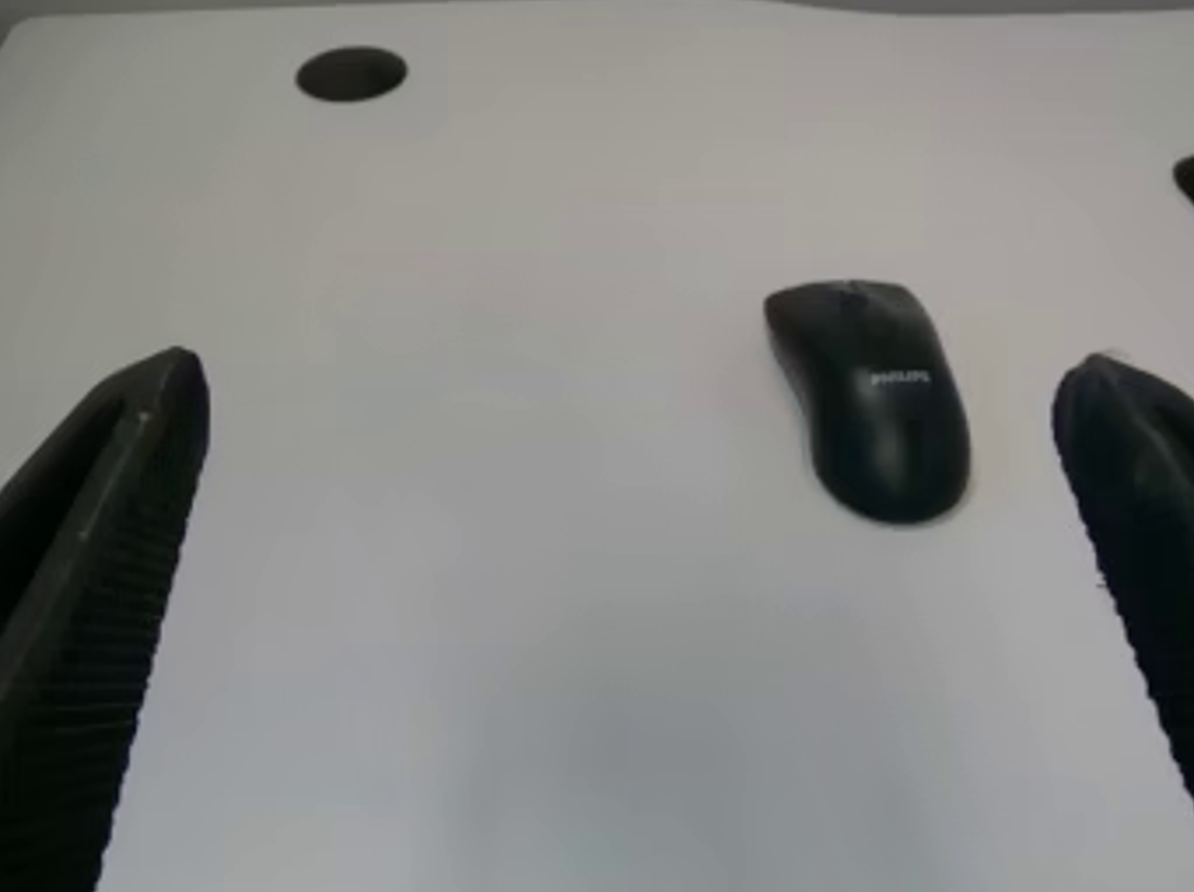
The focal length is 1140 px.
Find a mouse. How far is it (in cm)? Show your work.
Position in the image: (870, 397)
Edge pixels: (808, 420), (951, 373)
Apparent size = sqrt((951 - 808)^2 + (420 - 373)^2) = 151 px
Real size: about 5.1 cm
Depth = focal length * real size / apparent size = 1140 * 5.1 / 151 = 38.5 cm
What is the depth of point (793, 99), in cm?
58.0
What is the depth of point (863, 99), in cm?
57.9
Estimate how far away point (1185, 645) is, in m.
0.098
